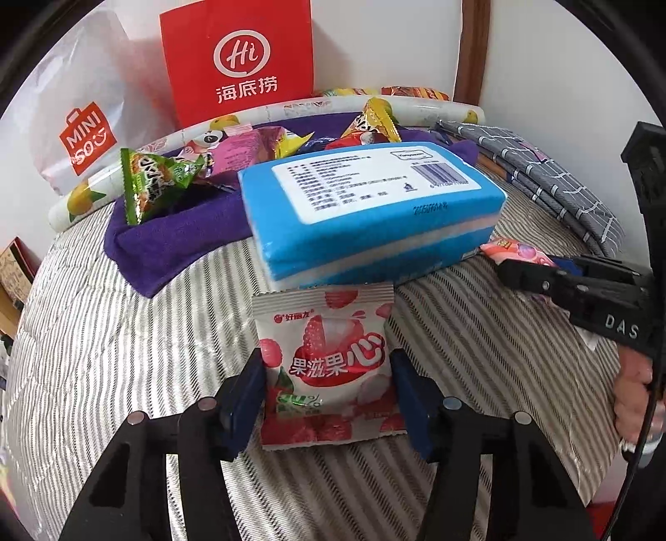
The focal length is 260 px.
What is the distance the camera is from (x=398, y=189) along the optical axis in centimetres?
11.8

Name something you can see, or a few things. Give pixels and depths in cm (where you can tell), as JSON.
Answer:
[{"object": "striped bedcover", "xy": [125, 354], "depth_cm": 12.5}, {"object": "pink-and-white fruit gummy packet", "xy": [325, 325], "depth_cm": 10.5}, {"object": "blue tissue pack", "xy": [366, 208], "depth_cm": 10.8}, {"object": "red paper bag", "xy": [239, 58]}, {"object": "white shopping bag", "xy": [83, 142]}, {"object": "purple towel", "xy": [179, 233], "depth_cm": 15.4}]

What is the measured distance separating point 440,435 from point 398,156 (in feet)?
0.501

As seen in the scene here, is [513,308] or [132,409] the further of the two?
[513,308]

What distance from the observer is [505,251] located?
5.64 inches

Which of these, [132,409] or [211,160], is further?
[211,160]

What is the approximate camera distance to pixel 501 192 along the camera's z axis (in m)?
0.130

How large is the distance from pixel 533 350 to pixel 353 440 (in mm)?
124

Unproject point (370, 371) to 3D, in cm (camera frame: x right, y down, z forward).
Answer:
(1.7, 3.4, 10.2)

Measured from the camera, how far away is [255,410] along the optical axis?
0.287ft

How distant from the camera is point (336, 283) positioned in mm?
123

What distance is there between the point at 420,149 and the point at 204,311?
7.22 inches

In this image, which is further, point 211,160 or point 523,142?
point 523,142

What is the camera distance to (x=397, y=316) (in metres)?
0.138

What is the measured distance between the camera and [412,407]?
0.080m

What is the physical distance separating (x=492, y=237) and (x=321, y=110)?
29.3 centimetres

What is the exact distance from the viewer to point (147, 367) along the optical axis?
12.0 centimetres

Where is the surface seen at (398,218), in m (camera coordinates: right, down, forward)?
(0.032, -0.032, 0.110)
